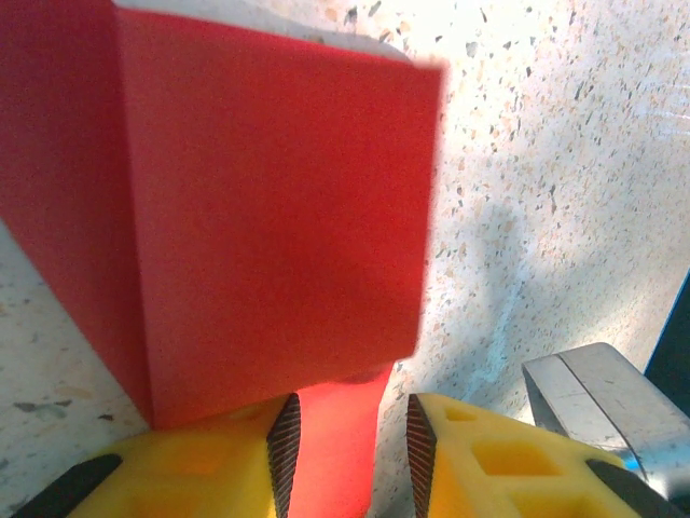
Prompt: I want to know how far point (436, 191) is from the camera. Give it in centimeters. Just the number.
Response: 10.2

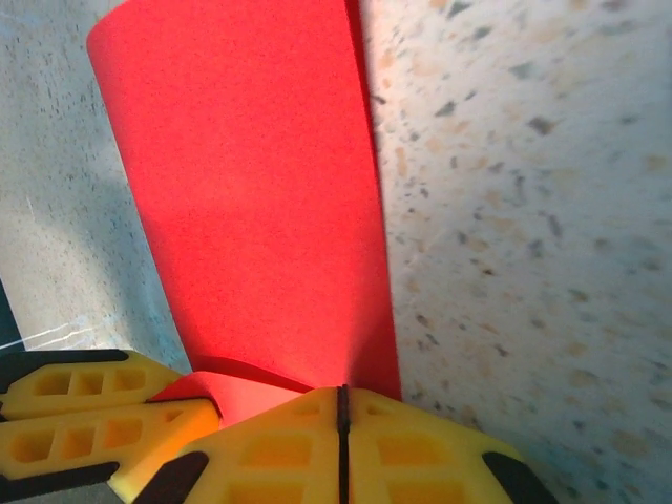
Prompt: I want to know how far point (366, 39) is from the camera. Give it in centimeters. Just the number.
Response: 6.7

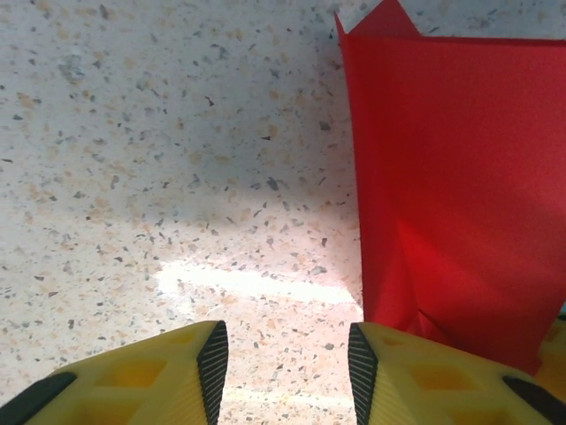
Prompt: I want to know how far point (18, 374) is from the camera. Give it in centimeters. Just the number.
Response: 14.1

